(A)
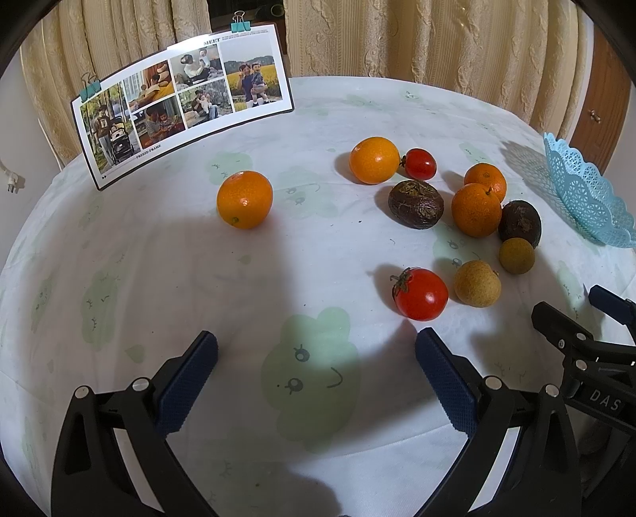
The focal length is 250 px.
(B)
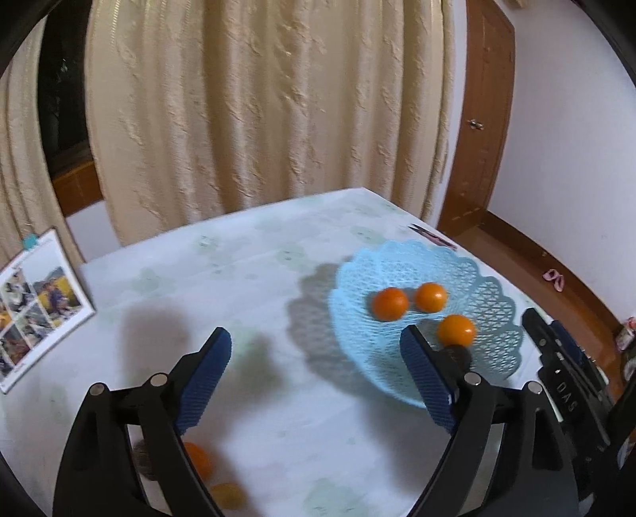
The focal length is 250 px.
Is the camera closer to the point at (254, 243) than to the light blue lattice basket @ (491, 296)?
no
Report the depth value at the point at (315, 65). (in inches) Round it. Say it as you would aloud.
twenty-one inches
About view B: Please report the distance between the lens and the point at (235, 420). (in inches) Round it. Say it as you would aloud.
seven inches
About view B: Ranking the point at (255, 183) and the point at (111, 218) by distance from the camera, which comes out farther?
the point at (255, 183)
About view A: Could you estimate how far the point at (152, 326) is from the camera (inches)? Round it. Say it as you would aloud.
five inches
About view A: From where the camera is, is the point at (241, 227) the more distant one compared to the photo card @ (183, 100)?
no
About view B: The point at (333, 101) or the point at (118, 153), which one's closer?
the point at (118, 153)
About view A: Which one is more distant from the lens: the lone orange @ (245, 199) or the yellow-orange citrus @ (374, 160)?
the yellow-orange citrus
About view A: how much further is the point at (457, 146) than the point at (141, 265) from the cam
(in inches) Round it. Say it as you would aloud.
three inches
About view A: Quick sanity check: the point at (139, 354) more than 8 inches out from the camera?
no
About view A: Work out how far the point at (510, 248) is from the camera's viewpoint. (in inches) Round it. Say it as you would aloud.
five inches
